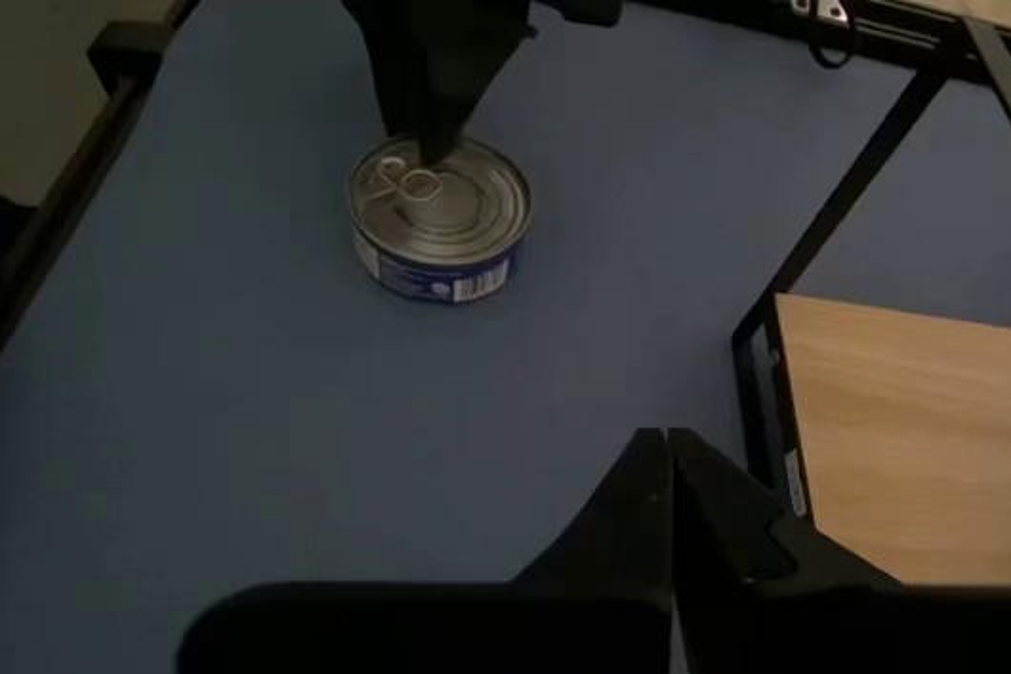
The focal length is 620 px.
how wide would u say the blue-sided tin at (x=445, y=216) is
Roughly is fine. Approx. 8 cm
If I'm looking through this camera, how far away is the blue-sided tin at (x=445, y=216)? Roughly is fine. Approx. 29 cm
